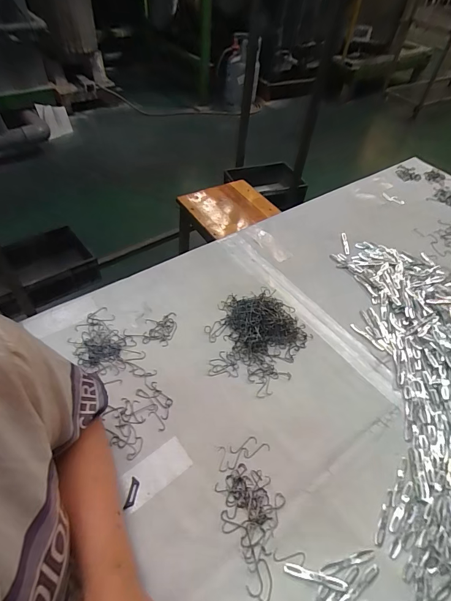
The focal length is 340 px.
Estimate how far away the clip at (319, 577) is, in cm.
38.2
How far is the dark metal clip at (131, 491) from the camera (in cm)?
42.6
